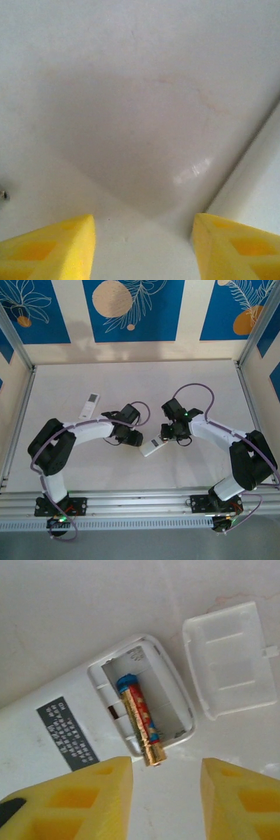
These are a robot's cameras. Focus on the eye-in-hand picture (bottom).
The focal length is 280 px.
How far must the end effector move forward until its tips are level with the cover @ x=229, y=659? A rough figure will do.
approx. 5 cm
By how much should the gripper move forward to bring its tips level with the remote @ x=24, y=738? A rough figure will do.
approx. 4 cm
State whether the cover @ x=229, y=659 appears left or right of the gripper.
right
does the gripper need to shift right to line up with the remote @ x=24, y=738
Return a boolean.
false
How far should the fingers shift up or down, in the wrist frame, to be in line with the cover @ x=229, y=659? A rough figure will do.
2 cm up
